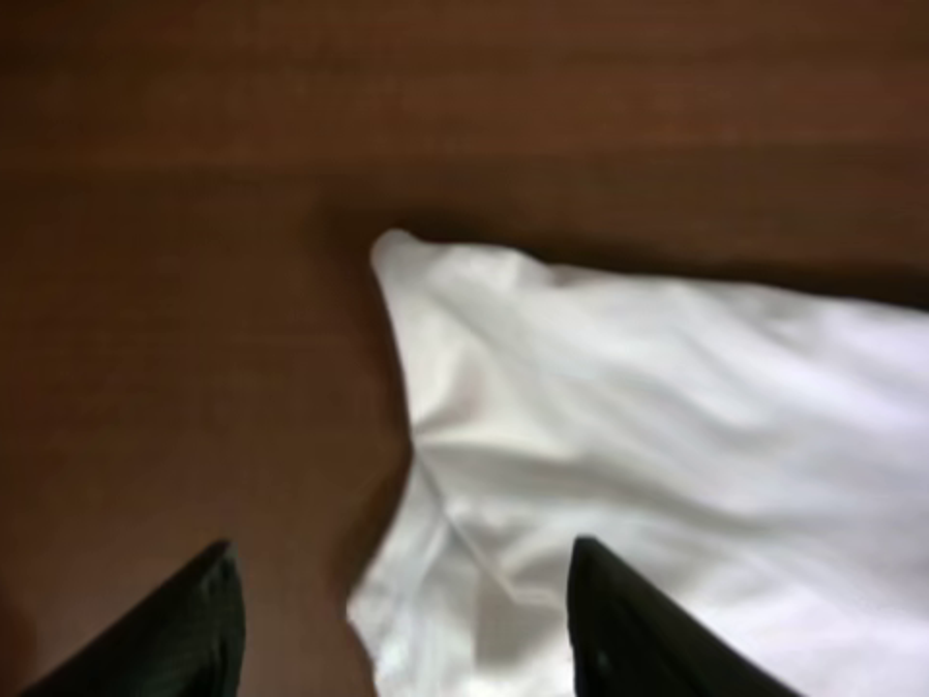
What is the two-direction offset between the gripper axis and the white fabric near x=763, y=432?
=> 15.0 centimeters to the right, 7.6 centimeters down
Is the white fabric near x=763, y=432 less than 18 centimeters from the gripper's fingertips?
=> Nope
